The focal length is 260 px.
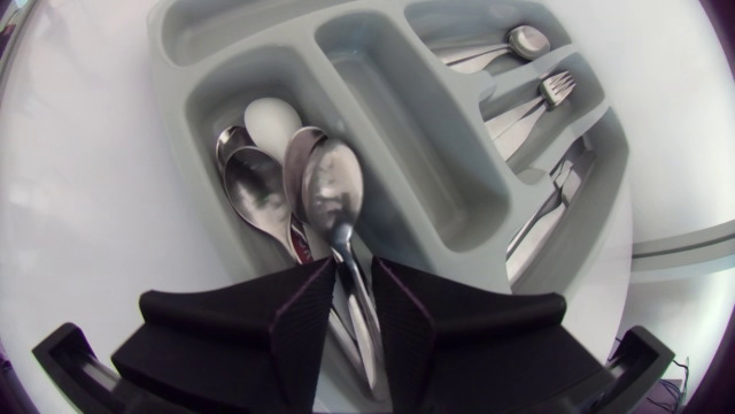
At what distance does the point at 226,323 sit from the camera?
0.039 metres

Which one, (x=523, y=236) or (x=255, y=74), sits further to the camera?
(x=523, y=236)

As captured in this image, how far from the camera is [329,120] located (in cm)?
10.0

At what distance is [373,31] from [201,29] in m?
0.120

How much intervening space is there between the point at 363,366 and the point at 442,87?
0.130m

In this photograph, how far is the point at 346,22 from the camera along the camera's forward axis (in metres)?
0.112

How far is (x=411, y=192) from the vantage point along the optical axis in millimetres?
96

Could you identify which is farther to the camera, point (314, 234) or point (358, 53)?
point (358, 53)

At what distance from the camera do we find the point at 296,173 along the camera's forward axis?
0.292ft

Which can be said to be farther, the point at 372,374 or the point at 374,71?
the point at 374,71

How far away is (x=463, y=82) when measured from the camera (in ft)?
0.360

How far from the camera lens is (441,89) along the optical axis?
10.7 cm

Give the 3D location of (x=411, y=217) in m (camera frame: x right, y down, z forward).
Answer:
(0.020, 0.009, 0.095)

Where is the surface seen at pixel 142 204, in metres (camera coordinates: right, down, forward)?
(-0.113, 0.005, 0.104)

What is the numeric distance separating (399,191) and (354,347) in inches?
2.76

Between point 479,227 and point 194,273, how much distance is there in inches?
5.32

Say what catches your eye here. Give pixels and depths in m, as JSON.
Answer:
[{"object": "drawer tray", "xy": [184, 33], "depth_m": 0.121}]

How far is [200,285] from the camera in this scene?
0.105 m
